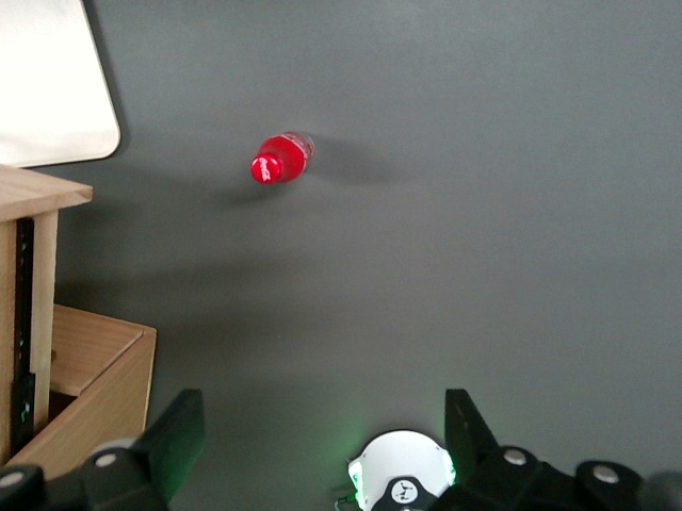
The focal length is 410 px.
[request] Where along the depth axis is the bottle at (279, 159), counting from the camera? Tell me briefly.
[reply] Depth: 15.2 inches.
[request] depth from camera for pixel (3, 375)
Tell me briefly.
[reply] Estimated at 14.6 inches.
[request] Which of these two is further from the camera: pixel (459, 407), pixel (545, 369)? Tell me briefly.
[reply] The farther one is pixel (545, 369).
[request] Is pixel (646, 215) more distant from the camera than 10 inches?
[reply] Yes.
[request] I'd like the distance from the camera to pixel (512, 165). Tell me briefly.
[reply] Pixel (512, 165) sits about 21.9 inches away.
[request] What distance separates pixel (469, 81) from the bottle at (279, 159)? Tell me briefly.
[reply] That's roughly 11.4 inches.
